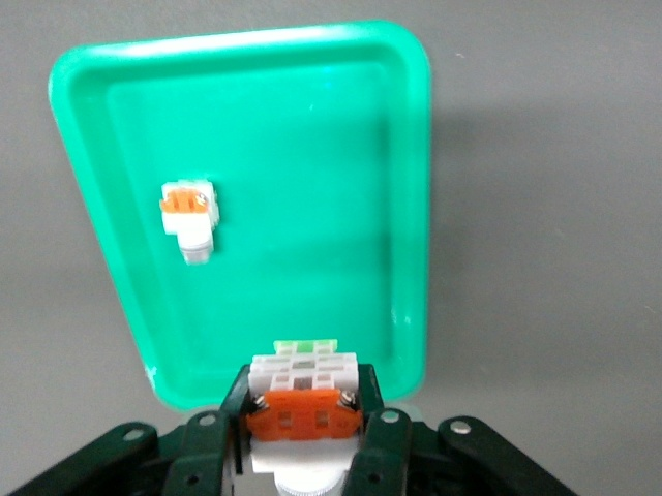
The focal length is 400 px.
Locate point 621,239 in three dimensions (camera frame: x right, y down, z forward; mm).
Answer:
(254, -12, 351)

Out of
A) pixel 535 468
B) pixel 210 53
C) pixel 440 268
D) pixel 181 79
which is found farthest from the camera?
pixel 440 268

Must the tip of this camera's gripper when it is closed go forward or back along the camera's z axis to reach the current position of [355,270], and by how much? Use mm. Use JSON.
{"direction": "forward", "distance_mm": 199}

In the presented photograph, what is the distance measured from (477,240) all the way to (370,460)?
0.293 meters

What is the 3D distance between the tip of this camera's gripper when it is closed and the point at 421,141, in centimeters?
20.3

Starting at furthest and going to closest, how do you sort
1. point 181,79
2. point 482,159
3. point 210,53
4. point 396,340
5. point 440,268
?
point 396,340
point 440,268
point 482,159
point 181,79
point 210,53

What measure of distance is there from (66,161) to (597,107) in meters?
0.422

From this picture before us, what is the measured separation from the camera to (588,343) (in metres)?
0.401

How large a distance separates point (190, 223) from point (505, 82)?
0.861 feet

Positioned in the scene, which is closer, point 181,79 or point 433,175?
point 181,79

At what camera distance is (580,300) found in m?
0.379

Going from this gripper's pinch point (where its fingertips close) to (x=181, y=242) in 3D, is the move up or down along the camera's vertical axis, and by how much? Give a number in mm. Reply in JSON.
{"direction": "up", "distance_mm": 70}

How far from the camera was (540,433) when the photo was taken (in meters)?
0.457

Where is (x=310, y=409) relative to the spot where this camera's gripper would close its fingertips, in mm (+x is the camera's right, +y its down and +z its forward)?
(3, -14, -41)

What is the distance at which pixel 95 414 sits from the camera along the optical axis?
0.446m

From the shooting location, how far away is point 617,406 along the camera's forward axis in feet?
1.438

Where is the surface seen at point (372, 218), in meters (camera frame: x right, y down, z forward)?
(0.033, -0.029, 0.342)

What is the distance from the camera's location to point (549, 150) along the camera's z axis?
318 mm

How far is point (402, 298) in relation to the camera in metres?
0.358

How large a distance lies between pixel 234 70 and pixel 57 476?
0.887 feet

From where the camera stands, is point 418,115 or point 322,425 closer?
point 322,425

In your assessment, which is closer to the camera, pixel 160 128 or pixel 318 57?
pixel 318 57

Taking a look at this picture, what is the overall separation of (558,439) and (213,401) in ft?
1.286

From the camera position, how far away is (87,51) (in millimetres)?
269

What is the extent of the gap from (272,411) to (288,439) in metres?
0.011

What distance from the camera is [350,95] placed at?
30.0 cm

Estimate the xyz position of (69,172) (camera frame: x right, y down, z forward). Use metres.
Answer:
(-0.218, -0.066, 0.328)
